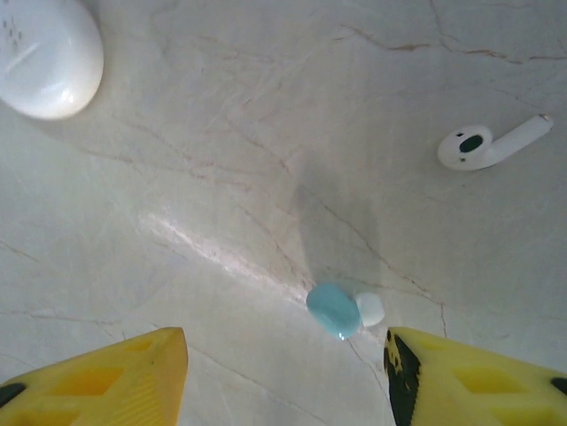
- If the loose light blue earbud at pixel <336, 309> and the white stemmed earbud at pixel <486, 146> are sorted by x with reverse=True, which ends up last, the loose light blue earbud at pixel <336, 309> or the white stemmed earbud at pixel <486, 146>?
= the loose light blue earbud
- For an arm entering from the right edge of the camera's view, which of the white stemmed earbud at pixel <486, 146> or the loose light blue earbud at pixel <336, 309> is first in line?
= the white stemmed earbud
